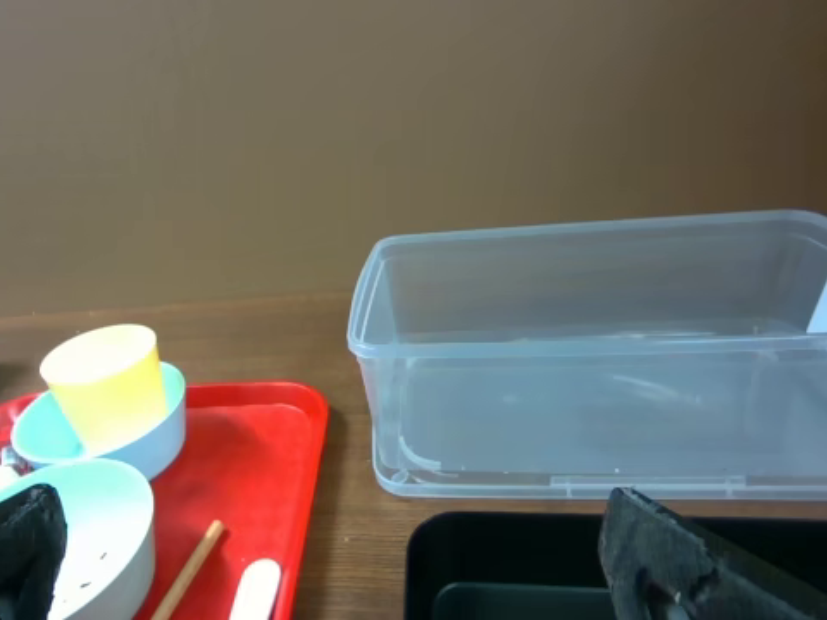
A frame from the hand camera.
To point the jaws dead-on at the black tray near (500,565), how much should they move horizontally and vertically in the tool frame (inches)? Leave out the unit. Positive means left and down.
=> -3.2, +6.2
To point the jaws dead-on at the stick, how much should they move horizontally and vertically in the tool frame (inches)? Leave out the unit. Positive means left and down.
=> +3.3, +7.3
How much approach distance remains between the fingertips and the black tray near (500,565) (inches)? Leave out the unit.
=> 4.9
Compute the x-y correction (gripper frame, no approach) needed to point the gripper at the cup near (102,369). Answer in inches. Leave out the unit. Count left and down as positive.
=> +5.8, +4.4
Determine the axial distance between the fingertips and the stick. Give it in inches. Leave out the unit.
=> 5.1
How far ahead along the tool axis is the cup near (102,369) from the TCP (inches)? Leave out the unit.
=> 9.2
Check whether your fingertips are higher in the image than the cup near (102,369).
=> no
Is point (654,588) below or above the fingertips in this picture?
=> below
